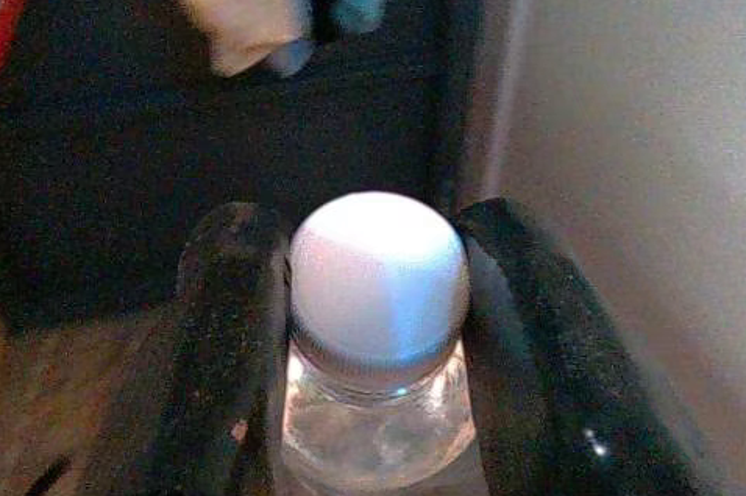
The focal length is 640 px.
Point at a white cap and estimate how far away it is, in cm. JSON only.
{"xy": [380, 273], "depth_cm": 8.6}
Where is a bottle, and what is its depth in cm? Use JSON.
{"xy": [376, 390], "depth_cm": 8.6}
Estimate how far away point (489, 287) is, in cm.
7.9
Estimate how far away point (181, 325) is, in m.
0.067
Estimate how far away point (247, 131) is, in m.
0.915
